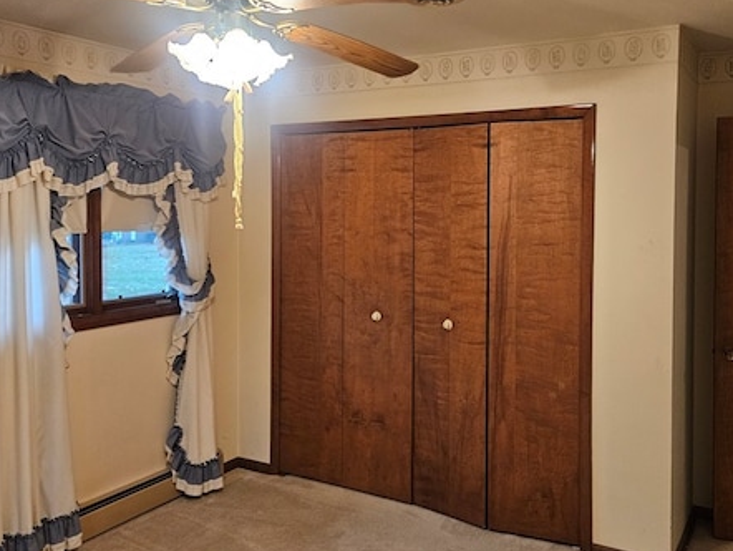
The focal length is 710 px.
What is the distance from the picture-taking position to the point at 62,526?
10.9 feet

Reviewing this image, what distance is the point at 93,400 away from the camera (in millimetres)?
3601

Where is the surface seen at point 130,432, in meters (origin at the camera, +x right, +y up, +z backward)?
(-1.20, -0.79, -3.79)

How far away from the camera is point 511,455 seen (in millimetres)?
3479

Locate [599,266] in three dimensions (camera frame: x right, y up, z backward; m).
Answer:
(1.06, 0.04, -3.17)

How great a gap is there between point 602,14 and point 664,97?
499 millimetres

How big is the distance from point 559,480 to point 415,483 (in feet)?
2.64

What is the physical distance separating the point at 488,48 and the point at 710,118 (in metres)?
1.18

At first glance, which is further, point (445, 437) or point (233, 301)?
point (233, 301)

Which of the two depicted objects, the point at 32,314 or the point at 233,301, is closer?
the point at 32,314

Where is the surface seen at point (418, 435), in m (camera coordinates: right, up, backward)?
(0.28, -0.83, -3.78)

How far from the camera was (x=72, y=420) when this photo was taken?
3505mm

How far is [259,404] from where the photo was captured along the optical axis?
4.33 meters

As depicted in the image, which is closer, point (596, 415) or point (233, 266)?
point (596, 415)

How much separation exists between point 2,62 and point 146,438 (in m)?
1.97

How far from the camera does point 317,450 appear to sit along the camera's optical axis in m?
4.15

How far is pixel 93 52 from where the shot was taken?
11.3ft

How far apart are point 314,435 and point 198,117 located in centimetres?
189

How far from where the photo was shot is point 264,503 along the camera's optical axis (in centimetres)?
390

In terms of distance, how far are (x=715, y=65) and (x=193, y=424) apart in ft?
10.7

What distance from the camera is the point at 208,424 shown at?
398 cm
